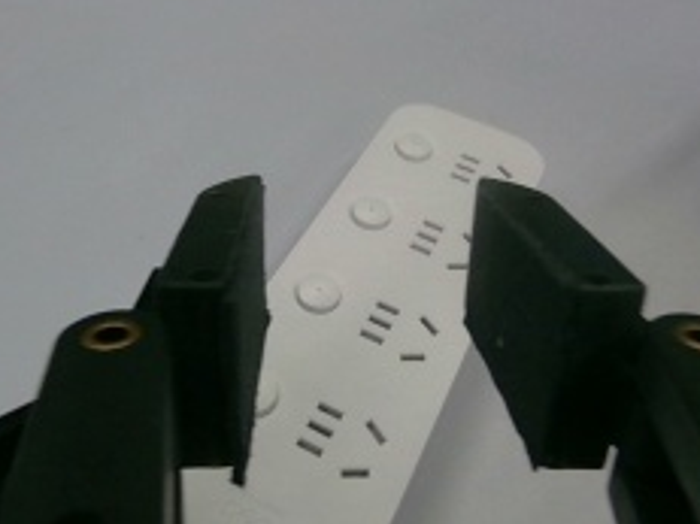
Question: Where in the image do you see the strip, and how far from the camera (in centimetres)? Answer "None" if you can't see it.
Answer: (x=389, y=307), 22 centimeters

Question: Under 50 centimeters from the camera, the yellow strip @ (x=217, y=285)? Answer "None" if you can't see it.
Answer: None

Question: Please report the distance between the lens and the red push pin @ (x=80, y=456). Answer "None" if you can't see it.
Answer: None

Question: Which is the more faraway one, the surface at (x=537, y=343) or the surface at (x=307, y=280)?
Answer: the surface at (x=307, y=280)

